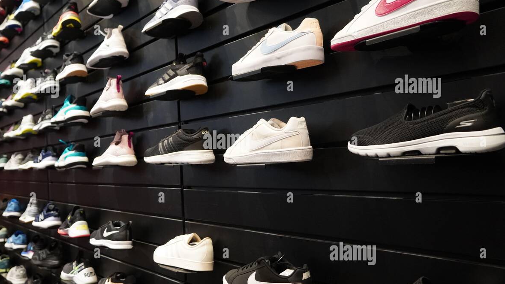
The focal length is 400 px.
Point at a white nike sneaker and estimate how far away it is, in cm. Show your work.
Pixel: (282, 52)
Opposite edges: (232, 74), (322, 34)
Span in the image = √((322 - 232)² + (74 - 34)²) = 98 px
Physical span ≈ 23.3 cm
Depth = focal length · physical span / span in the image = 400 · 23.3 / 98 = 95.1 cm
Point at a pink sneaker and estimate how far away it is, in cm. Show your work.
Pixel: (118, 152)
Opposite edges: (93, 166), (133, 135)
Span in the image = √((133 - 93)² + (166 - 135)²) = 51 px
Physical span ≈ 18.1 cm
Depth = focal length · physical span / span in the image = 400 · 18.1 / 51 = 142.0 cm
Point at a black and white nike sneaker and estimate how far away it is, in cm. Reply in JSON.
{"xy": [272, 283], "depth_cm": 93.6}
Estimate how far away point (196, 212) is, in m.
1.309
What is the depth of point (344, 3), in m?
0.946
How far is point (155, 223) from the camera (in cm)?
147.0
